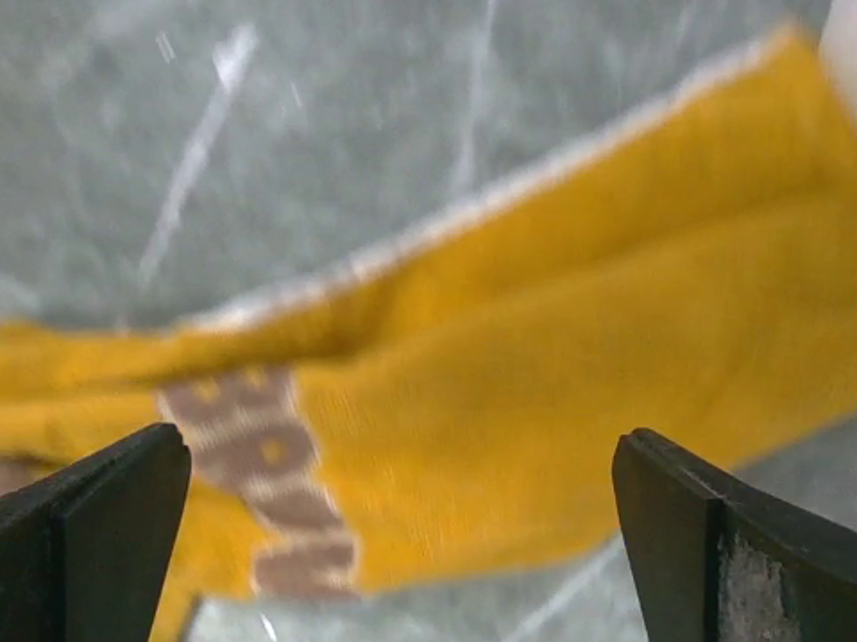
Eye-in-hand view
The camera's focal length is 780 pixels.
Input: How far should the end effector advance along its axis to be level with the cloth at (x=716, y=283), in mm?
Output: 76
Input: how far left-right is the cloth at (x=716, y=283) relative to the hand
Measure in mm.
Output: 88 to the right
